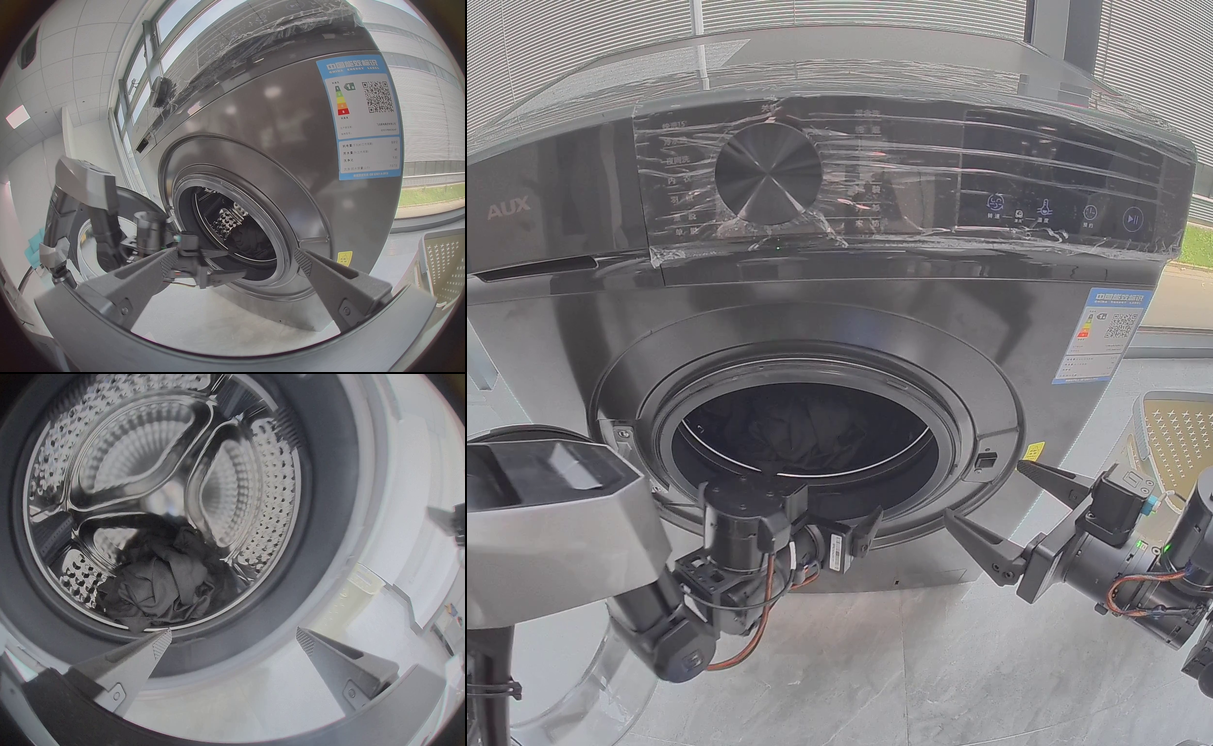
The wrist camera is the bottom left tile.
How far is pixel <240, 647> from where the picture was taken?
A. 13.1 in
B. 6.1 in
B.
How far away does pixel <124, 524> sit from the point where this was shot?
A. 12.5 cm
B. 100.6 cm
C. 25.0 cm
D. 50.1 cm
C.
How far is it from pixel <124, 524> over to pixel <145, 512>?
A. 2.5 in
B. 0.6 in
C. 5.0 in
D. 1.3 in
A.
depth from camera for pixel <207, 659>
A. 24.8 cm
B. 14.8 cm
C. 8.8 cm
B.
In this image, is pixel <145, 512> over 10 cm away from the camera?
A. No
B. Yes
B.
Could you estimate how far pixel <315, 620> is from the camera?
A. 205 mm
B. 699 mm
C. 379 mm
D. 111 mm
A.
